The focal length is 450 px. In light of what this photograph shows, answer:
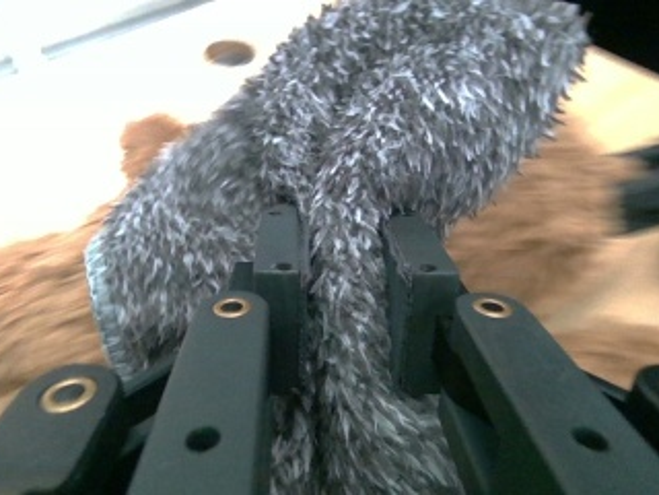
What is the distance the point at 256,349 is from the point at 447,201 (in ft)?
0.21

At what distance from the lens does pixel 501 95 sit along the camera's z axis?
0.10 meters

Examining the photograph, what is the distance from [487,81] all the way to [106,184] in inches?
10.18

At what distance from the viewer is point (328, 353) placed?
0.291 ft

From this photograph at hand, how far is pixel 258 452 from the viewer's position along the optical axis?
1.95 inches

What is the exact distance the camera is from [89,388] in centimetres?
5.9

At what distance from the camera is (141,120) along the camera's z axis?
0.32 meters

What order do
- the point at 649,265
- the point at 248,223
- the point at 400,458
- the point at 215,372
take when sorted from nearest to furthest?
the point at 215,372 < the point at 400,458 < the point at 248,223 < the point at 649,265

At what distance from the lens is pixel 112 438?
0.06 meters

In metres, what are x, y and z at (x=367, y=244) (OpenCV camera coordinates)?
(0.008, -0.001, 0.096)

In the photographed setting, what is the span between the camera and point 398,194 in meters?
0.10

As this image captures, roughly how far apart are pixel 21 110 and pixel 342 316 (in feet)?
1.17

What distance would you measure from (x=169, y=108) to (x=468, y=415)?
0.33 meters

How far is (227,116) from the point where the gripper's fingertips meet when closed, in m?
0.04

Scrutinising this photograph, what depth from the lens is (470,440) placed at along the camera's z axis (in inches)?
2.69

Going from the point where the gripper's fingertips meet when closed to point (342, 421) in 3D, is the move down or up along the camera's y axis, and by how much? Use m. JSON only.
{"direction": "down", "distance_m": 0.038}

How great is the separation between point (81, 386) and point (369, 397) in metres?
0.05

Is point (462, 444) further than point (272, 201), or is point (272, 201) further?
point (272, 201)

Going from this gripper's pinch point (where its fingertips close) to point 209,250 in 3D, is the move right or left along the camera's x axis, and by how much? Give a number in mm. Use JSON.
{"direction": "left", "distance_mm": 28}

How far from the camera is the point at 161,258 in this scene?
0.335 ft

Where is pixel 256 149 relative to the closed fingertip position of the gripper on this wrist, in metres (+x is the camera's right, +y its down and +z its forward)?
(-0.018, -0.020, 0.004)

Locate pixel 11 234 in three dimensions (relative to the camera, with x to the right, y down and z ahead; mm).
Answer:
(-191, -8, 259)

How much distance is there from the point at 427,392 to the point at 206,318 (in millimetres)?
45

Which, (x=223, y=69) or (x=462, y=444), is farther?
(x=223, y=69)

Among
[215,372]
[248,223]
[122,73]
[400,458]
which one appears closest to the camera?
[215,372]

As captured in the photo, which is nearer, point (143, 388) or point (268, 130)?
point (143, 388)

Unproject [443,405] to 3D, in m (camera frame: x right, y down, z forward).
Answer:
(0.020, 0.027, 0.078)
